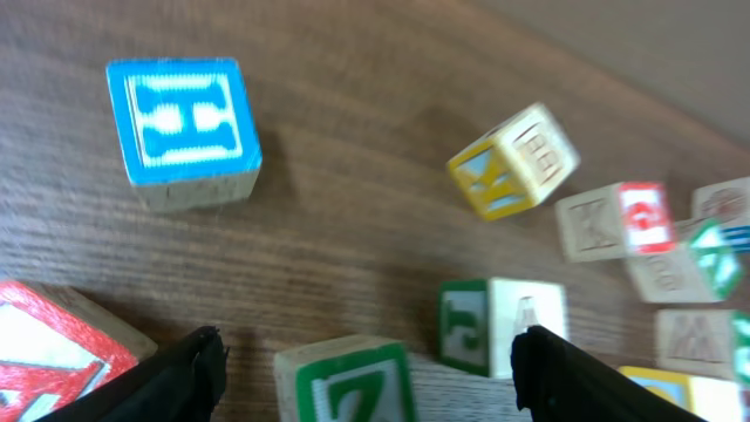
Input: Determine the left-right offset of the red-and-white block near <68, 346> from the fingertips.
Options: right 60 mm | left 60 mm
Output: left 60 mm
Input: Determine the left-right offset of the blue-edged cube near <181, 106> from the fingertips.
Options: right 47 mm | left 47 mm
Output: left 47 mm
Input: Determine the left-right offset of the green-faced cube near <493, 306> from the fingertips.
Options: right 37 mm | left 37 mm
Output: right 37 mm
Input: Determine the left-right offset of the pale whitish block near <613, 217> from the fingertips.
Options: left 98 mm | right 98 mm
Output: right 98 mm
Input: find the forward offset of the blue-edged cube near <181, 106> from the fingertips along the gripper's pointing direction
Options: 25 mm | 46 mm
Output: 25 mm
